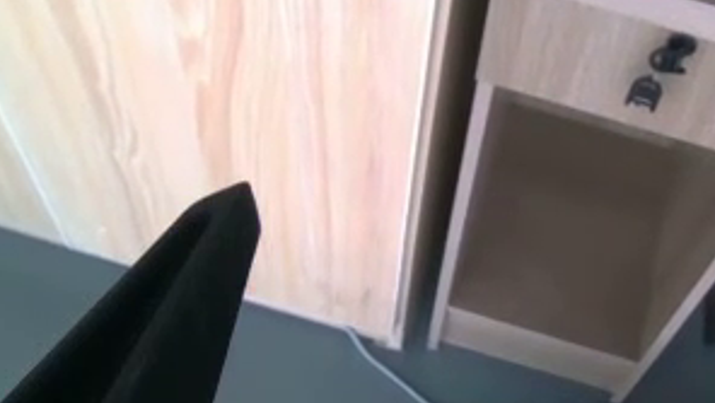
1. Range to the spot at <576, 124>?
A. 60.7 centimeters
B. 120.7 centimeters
B
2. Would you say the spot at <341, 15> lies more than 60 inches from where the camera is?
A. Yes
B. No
B
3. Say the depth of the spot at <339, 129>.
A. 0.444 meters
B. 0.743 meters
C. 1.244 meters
B
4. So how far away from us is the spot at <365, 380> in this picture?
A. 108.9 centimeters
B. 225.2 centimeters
A
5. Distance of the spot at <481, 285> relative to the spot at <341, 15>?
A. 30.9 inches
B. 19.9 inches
B
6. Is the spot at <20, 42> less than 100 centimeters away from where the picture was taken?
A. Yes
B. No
A
